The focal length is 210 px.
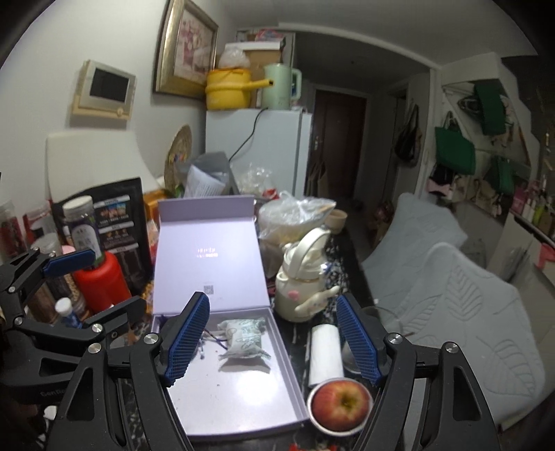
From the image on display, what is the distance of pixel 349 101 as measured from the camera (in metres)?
2.99

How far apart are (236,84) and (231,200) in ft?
2.21

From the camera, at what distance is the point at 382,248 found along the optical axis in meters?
0.85

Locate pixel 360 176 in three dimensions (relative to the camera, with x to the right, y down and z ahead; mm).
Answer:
(1584, -1098, 3524)

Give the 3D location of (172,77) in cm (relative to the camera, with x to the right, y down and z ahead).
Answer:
(-37.6, -59.8, 57.0)

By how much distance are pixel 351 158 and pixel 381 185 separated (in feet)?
3.06

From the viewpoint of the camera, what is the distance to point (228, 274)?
406 mm

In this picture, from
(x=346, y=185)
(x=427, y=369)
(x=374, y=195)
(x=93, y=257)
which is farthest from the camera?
(x=346, y=185)

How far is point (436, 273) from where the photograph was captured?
0.38m

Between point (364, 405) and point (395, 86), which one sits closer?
point (364, 405)

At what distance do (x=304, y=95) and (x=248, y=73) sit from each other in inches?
111.47

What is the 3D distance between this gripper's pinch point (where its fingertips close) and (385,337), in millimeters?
72

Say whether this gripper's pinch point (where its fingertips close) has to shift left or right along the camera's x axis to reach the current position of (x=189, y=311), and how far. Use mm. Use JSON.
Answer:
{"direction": "left", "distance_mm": 41}

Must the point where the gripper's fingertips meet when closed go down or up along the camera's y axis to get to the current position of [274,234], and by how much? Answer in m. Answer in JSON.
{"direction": "up", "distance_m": 0.041}

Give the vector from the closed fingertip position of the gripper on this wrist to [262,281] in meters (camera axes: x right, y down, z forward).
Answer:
(-0.023, 0.051, 0.282)

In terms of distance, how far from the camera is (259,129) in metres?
0.90

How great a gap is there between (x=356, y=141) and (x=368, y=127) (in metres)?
0.34

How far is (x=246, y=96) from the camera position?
84.9 centimetres

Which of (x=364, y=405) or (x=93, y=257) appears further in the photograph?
(x=364, y=405)

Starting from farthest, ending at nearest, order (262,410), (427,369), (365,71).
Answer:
(365,71) > (262,410) > (427,369)

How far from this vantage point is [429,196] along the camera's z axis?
145.5 cm

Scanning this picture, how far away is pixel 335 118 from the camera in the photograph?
319.4 cm

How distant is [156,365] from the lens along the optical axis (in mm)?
62

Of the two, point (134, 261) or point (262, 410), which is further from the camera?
point (134, 261)

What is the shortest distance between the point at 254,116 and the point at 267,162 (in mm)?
233

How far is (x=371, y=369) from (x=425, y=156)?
1.93m

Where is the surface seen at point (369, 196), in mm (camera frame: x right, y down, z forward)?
(1571, -658, 3194)
